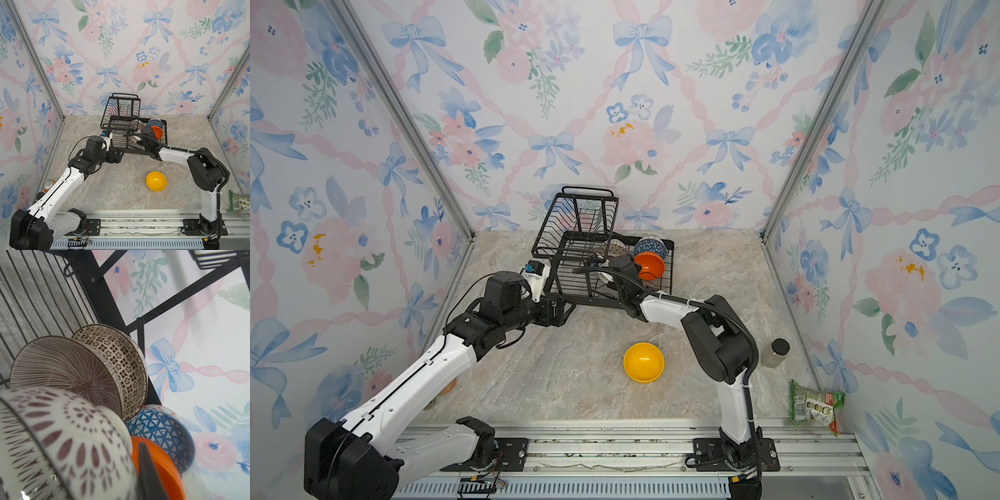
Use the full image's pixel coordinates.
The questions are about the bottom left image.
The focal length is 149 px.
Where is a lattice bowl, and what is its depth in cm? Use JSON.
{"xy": [125, 362], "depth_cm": 16.3}
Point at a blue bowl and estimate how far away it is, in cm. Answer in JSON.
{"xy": [162, 429], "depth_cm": 26.9}
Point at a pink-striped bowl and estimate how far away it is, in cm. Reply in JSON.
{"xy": [67, 371], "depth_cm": 16.7}
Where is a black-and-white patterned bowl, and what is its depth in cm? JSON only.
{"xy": [53, 436], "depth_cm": 4.8}
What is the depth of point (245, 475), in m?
0.416
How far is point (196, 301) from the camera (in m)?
0.292
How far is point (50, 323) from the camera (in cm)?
21.9
